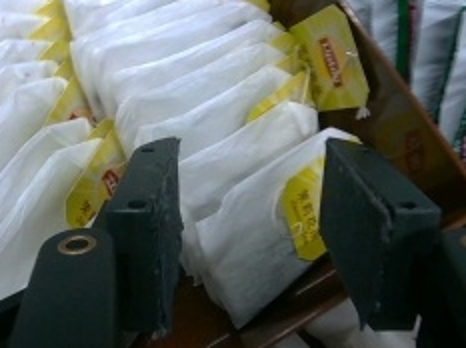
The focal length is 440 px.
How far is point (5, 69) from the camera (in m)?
0.111
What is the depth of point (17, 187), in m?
0.104
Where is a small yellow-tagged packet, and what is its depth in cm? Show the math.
Position in the image: (323, 33)
Opposite edges: (314, 14), (347, 106)
Apparent size = √((347 − 314)² + (106 − 14)²) = 98 px
Physical size ≈ 2.8 cm
Depth = focal length × physical size ÷ apparent size = 440 × 2.8 ÷ 98 = 12.6 cm
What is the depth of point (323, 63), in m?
0.127
